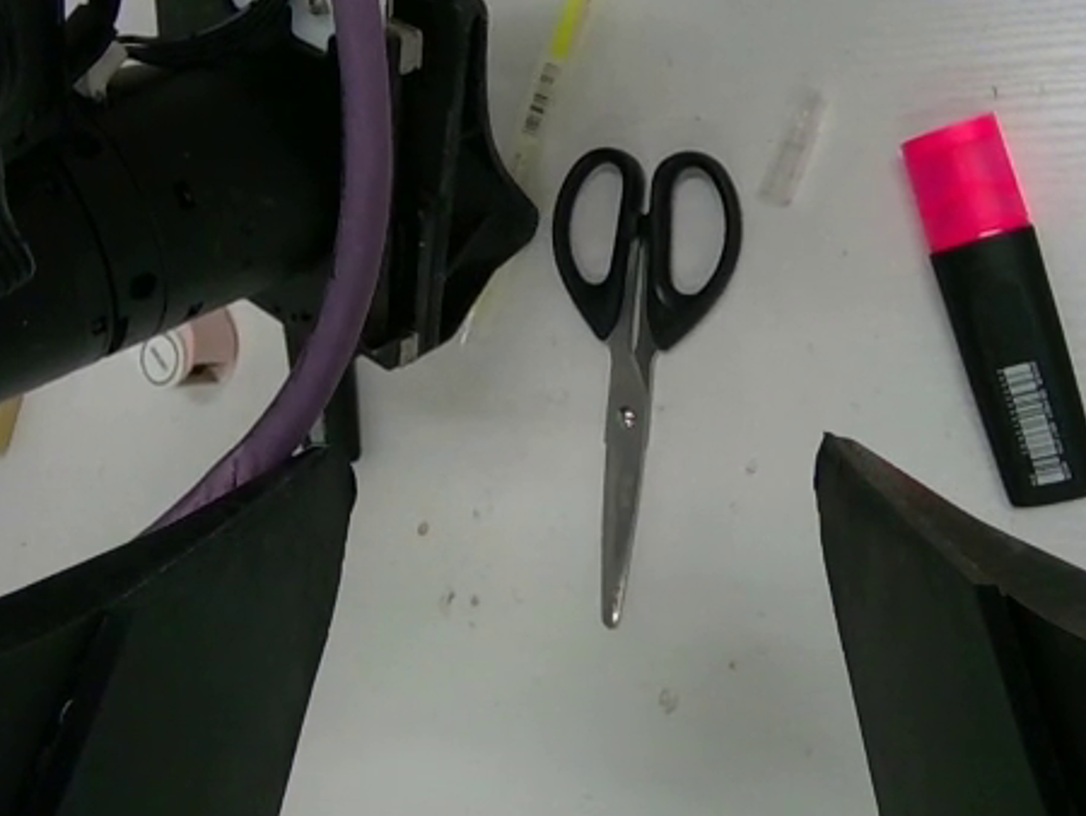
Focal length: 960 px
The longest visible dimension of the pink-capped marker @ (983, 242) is 10 centimetres.
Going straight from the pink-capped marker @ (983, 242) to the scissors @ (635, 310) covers 11 centimetres.
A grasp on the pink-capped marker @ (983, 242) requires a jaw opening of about 3 centimetres.
